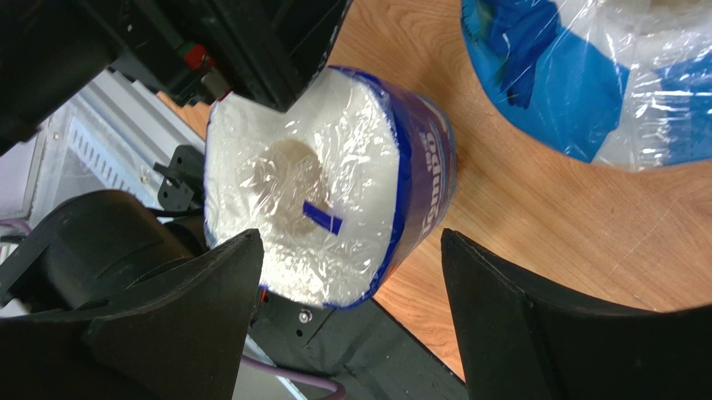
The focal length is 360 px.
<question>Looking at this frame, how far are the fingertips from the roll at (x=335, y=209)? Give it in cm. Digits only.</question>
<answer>1.7</answer>
